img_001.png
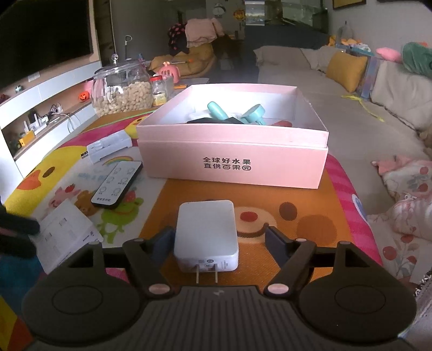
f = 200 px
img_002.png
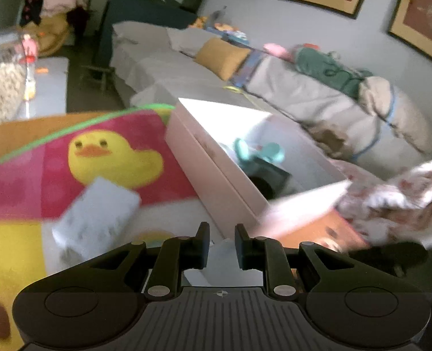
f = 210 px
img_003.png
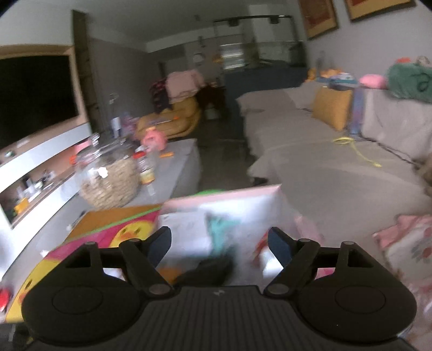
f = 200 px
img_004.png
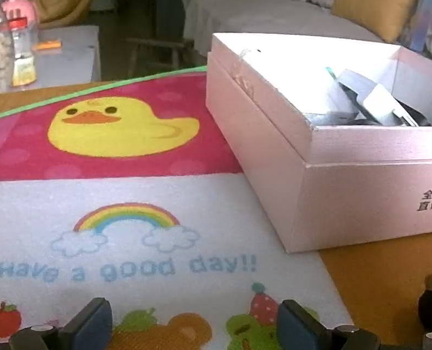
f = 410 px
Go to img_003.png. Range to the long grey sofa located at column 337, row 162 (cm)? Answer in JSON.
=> {"result_cm": 65.1}
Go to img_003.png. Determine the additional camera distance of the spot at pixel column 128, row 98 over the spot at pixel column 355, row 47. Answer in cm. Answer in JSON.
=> {"result_cm": 255.1}
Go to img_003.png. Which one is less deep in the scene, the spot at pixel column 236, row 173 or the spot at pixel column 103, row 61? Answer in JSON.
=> {"result": "spot at pixel column 236, row 173"}
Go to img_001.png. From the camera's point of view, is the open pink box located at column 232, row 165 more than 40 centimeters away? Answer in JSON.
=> {"result": false}
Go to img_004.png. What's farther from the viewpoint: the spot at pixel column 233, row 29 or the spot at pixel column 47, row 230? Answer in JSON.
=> {"result": "spot at pixel column 233, row 29"}
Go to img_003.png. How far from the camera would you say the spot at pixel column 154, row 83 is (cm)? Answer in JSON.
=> {"result_cm": 238.1}
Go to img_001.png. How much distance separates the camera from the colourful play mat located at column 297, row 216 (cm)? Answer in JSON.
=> {"result_cm": 17.5}
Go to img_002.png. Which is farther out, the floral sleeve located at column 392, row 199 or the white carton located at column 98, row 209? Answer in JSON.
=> {"result": "floral sleeve"}
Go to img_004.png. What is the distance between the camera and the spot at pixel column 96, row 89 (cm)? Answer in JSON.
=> {"result_cm": 39.6}
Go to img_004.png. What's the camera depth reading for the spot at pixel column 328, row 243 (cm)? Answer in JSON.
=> {"result_cm": 20.1}
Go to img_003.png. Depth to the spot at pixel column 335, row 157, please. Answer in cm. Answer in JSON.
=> {"result_cm": 69.4}
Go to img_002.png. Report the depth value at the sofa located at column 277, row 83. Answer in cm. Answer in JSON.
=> {"result_cm": 109.3}
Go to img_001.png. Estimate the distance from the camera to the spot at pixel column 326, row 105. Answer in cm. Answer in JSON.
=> {"result_cm": 67.7}
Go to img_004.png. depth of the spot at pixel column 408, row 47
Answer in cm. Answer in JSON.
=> {"result_cm": 119.7}
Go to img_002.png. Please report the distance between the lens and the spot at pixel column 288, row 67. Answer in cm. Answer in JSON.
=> {"result_cm": 104.0}
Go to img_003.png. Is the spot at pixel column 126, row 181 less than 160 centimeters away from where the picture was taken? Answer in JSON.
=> {"result": true}
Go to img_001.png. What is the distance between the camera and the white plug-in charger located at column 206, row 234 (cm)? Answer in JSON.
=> {"result_cm": 13.0}
